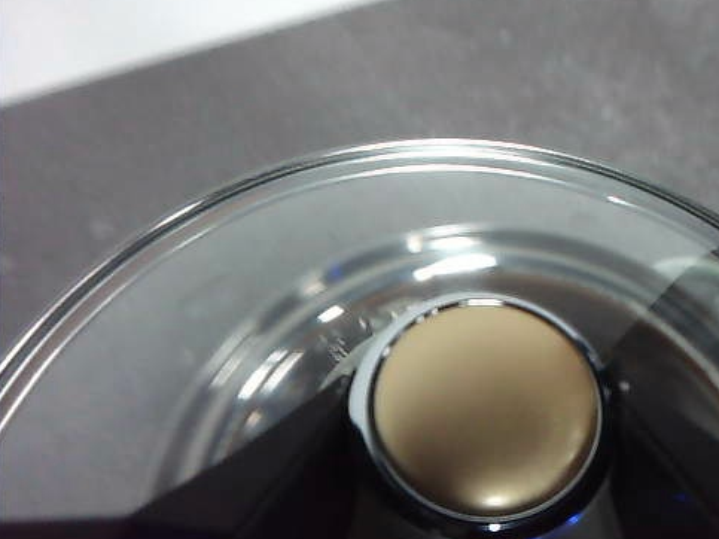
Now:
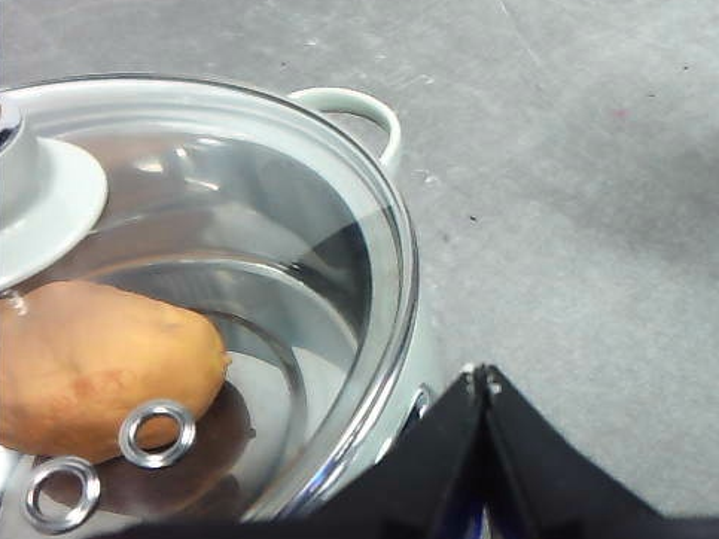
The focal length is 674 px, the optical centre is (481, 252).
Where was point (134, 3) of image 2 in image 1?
[443, 40]
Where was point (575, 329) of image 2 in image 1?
out of view
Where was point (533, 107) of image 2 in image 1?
out of view
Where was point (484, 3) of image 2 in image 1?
out of view
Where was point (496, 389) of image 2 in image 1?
on the gripper
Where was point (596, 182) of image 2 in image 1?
out of view
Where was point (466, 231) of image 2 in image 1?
out of view
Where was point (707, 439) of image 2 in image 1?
out of view
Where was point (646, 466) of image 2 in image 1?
out of view
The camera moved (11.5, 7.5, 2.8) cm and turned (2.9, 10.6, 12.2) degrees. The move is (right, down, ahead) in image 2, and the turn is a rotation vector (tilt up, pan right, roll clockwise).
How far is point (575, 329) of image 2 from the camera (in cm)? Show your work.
In image 1: out of view, so can't triangulate
Estimated depth ~ 36.6 cm
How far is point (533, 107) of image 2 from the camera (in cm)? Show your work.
In image 1: out of view, so can't triangulate
Estimated depth ~ 50.3 cm
